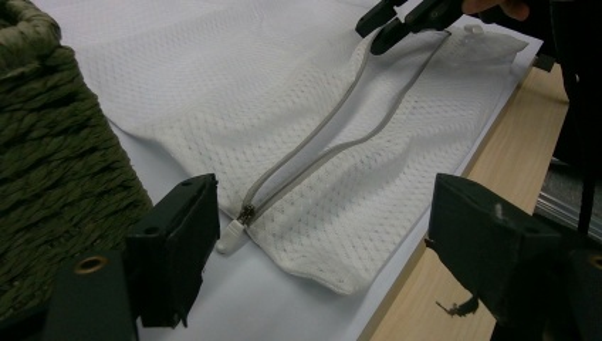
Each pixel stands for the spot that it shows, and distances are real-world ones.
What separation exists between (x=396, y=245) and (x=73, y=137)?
0.174m

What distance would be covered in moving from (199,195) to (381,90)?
256 millimetres

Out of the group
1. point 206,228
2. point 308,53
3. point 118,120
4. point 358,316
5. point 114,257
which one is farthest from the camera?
point 308,53

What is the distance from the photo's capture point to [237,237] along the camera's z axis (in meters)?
0.180

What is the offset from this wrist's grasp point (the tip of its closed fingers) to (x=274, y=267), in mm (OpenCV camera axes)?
(-24, 47, 60)

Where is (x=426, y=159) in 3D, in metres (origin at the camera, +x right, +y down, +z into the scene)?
(0.101, -0.009, 0.247)

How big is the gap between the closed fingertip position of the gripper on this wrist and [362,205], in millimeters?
101

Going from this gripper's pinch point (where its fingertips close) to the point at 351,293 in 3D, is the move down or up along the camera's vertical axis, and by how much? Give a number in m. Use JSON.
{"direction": "down", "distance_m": 0.060}

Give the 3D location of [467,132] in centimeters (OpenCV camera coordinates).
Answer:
(15.0, -3.4, 27.7)

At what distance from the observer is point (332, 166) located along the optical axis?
0.745ft

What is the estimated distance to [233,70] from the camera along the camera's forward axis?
298 millimetres

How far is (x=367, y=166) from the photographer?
0.760ft

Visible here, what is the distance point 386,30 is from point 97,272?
34.1cm

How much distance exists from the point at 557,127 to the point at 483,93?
0.274ft

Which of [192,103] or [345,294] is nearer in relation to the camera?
[345,294]

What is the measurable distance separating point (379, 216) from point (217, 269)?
10.8cm

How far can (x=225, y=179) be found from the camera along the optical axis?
0.205 m

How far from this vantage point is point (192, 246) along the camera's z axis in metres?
0.079

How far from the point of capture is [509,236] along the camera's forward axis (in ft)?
0.218

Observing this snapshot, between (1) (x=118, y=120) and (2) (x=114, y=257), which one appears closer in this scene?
(2) (x=114, y=257)

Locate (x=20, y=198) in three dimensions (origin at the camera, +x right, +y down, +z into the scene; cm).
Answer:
(-9.1, 0.9, 9.9)

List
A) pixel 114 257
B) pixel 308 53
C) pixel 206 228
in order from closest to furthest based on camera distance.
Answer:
pixel 114 257
pixel 206 228
pixel 308 53

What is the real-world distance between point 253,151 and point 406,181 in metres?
0.116

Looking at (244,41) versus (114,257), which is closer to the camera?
(114,257)

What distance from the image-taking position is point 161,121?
0.237 meters

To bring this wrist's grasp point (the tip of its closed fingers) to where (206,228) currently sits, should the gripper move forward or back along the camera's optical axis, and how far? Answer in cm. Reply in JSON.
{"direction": "back", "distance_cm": 2.5}

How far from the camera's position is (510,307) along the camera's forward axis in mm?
67
